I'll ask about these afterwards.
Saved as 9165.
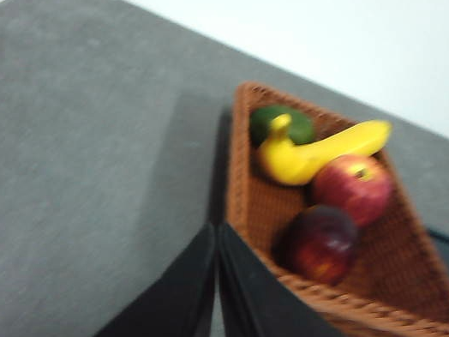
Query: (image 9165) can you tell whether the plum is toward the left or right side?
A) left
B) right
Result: B
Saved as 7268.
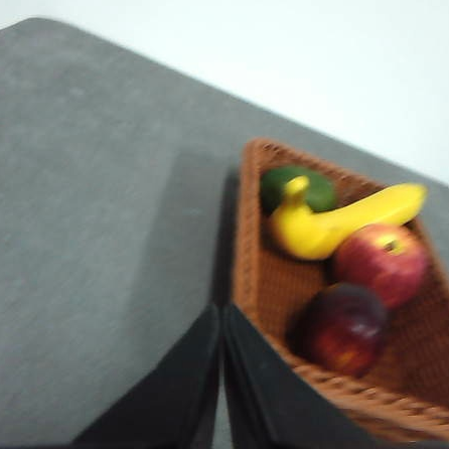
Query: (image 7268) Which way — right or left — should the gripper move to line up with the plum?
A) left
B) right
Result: B
